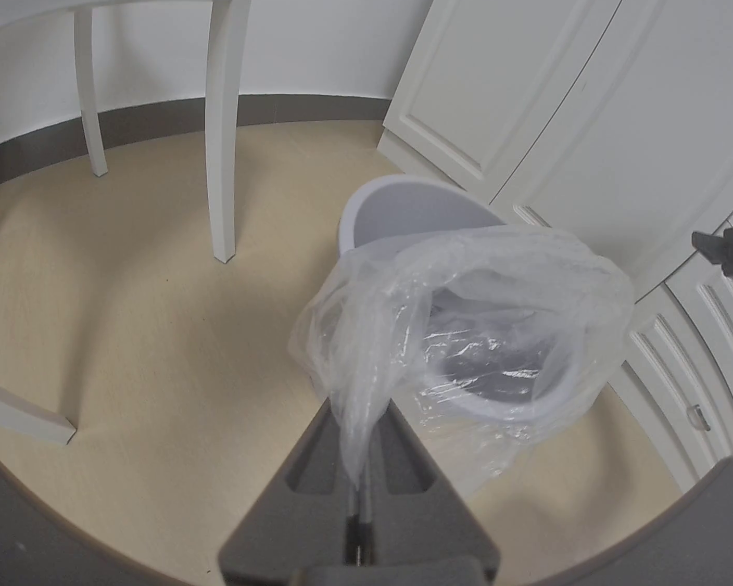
(1) how far is it the surface at [355, 37] to the surface at [475, 156]
Give it in meters.
Solution: 0.523 m.
(2) What's the distance from my viewpoint to the surface at [353, 115], in meters?
Solution: 0.847 m.
(3) What depth would a depth sensor at the camera report for the surface at [355, 37], in meters?
Solution: 0.577 m.
(4) Depth comparison between the surface at [131, 327] and the surface at [475, 156]: which is farther?
Solution: The surface at [475, 156].
(5) what is distance of the surface at [278, 244] to the camera
Give it in meters.
Solution: 0.449 m.
